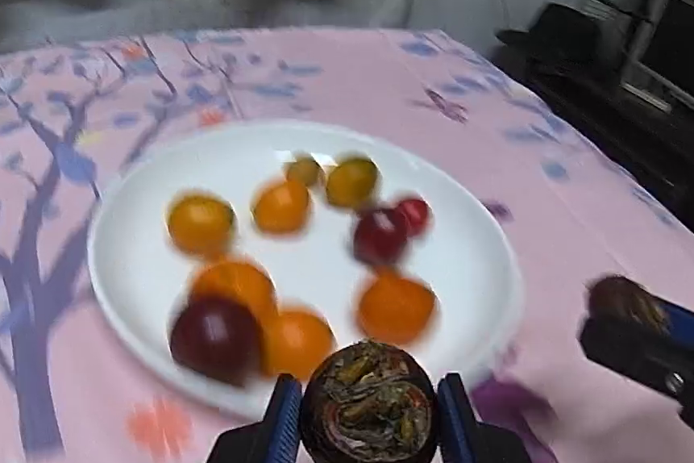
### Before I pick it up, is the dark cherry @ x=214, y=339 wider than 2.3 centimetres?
yes

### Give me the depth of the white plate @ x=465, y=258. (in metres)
0.32 metres

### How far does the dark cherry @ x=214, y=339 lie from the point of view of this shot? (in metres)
0.19 metres

